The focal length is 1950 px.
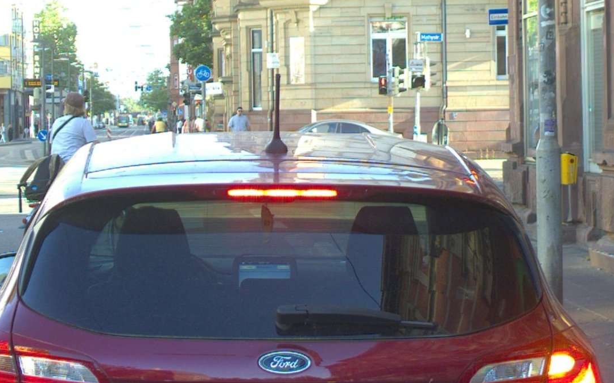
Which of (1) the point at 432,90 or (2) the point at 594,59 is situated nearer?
(2) the point at 594,59

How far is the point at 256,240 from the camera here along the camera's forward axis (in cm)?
442

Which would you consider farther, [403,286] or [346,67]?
[346,67]

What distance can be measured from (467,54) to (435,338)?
58595 mm

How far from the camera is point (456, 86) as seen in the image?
206 feet

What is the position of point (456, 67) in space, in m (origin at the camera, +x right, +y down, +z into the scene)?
(4.79, -3.97, 62.61)

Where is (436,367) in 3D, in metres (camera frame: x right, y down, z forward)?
(0.28, 0.38, 4.26)

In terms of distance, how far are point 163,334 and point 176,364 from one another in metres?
0.08

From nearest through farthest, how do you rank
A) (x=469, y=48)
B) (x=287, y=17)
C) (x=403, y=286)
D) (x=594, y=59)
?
(x=403, y=286) → (x=594, y=59) → (x=469, y=48) → (x=287, y=17)

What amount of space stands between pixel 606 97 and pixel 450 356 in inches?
625

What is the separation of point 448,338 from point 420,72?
5746 centimetres

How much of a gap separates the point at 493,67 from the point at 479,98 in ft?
3.56

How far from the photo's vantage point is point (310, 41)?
6338 centimetres

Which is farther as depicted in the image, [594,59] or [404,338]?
[594,59]

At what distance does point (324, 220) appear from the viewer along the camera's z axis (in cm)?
456

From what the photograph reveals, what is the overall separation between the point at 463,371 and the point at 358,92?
192 feet

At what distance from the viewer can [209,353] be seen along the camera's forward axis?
423 centimetres

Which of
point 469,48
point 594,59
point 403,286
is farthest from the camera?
point 469,48

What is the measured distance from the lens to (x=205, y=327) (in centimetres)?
431

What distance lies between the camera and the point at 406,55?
206ft

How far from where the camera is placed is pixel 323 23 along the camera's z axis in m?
62.8

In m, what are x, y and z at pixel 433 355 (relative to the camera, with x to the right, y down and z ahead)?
(0.27, 0.35, 4.23)

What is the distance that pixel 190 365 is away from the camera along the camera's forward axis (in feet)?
14.1
